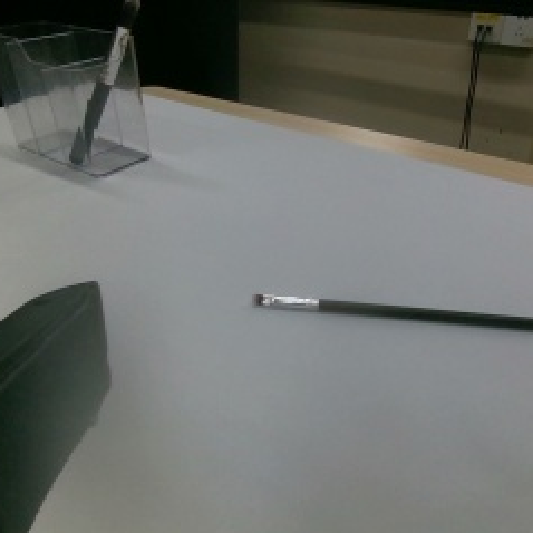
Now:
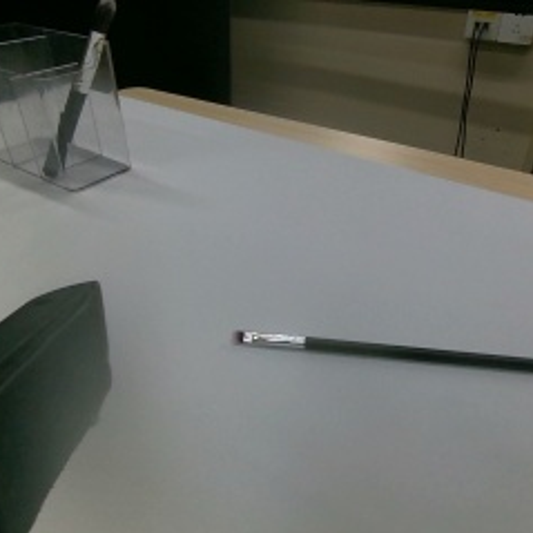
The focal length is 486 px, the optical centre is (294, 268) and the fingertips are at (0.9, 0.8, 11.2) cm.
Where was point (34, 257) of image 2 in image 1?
[64, 235]
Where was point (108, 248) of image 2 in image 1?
[132, 227]
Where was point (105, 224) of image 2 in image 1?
[129, 206]
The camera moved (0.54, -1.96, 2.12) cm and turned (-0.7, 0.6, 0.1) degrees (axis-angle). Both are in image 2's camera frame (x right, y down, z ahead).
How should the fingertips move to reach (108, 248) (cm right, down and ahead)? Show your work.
Same point in image 1: (132, 227)
Lens distortion: small
Corrected for the turn = (132, 227) rotated by (0.7, -0.6, -0.1) degrees = (126, 221)
Disparity in y = 221 - 248 = -27 px
Pixels from centre = 221 - 268 = -47 px
Depth = (focal length × move down - pixels from centre × move ahead) / disparity = (486 × (-1.96) - (-47) × 2.12) / (-27) = (-952.56 - (-99.64)) / (-27) = -852.92 / (-27) = 31.6 cm
Right of the camera = (x - centre x) × depth / focal length = (108 - 294) × 31.6 / 486 = -12.1 cm
Down from the camera = (y - centre y) × depth / focal length = (248 - 268) × 31.6 / 486 = -1.3 cm
From the fingertips = (right, down, depth) - fingertips = (-12.1, -1.3, 31.6) - (0.9, 0.8, 11.2) = (-13.0, -2.1, 20.4) cm
Between the fingers? no
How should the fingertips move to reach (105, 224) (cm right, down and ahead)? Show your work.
Same point in image 1: (129, 206)
Lens distortion: small
Corrected for the turn = (129, 206) rotated by (0.7, -0.6, -0.1) degrees = (123, 200)
Disparity in y = 200 - 224 = -24 px
Pixels from centre = 200 - 268 = -68 px
Depth = (focal length × move down - pixels from centre × move ahead) / disparity = (486 × (-1.96) - (-68) × 2.12) / (-24) = (-952.56 - (-144.16)) / (-24) = -808.4 / (-24) = 33.7 cm
Right of the camera = (x - centre x) × depth / focal length = (105 - 294) × 33.7 / 486 = -13.1 cm
Down from the camera = (y - centre y) × depth / focal length = (224 - 268) × 33.7 / 486 = -3.1 cm
From the fingertips = (right, down, depth) - fingertips = (-13.1, -3.1, 33.7) - (0.9, 0.8, 11.2) = (-14.0, -3.9, 22.5) cm
Between the fingers? no
